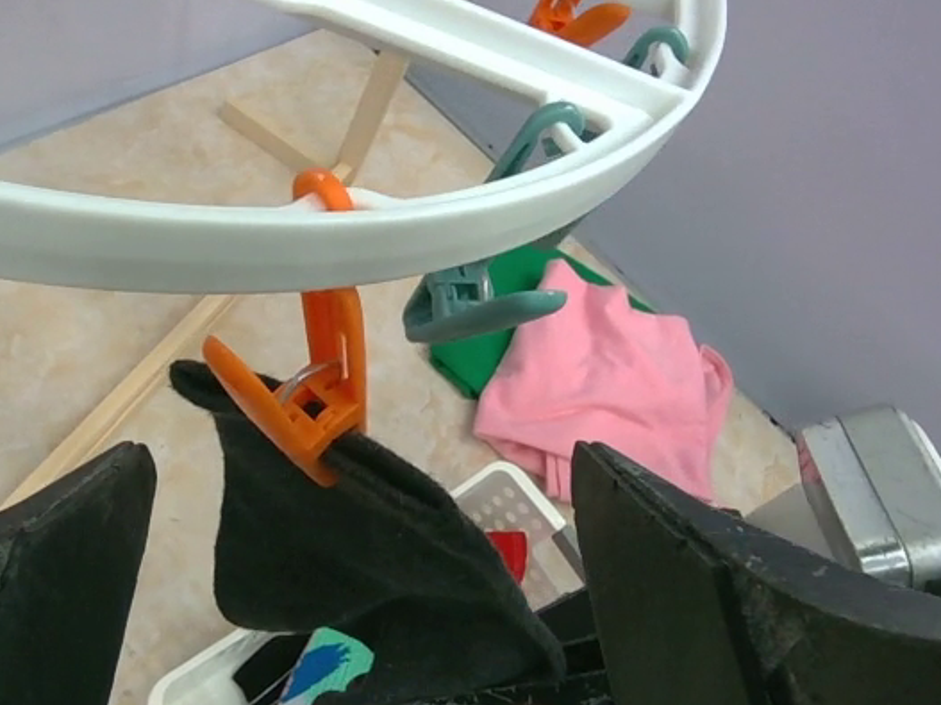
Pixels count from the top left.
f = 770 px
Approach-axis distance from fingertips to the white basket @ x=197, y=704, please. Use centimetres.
6.4
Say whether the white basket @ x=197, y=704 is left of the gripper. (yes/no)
Yes
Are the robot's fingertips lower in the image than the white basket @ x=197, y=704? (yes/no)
No
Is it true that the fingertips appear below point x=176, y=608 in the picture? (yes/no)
No
